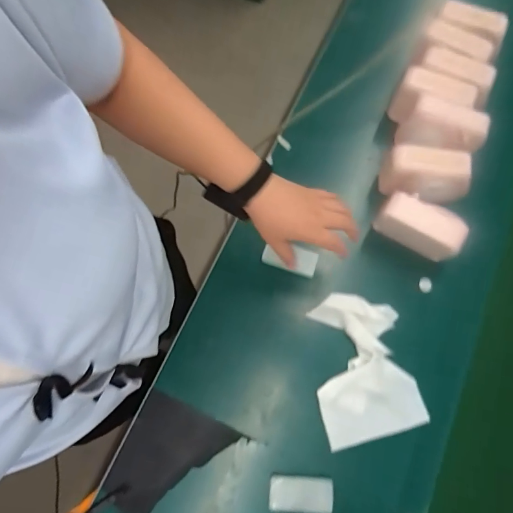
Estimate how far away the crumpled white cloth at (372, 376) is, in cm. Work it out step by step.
Edges: (338, 293), (380, 438)
Physical span ≈ 23.8 cm
Apparent span = sqrt((380 - 338)^2 + (438 - 293)^2) = 151 px
Focal length ≈ 390 px
Depth = focal length * physical span / apparent span = 390 * 23.8 / 151 = 61.5 cm
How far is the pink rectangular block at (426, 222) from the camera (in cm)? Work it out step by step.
Edges: (383, 205), (462, 247)
Physical span ≈ 14.6 cm
Apparent span = sqrt((462 - 383)^2 + (247 - 205)^2) = 89 px
Depth = focal length * physical span / apparent span = 390 * 14.6 / 89 = 64.0 cm
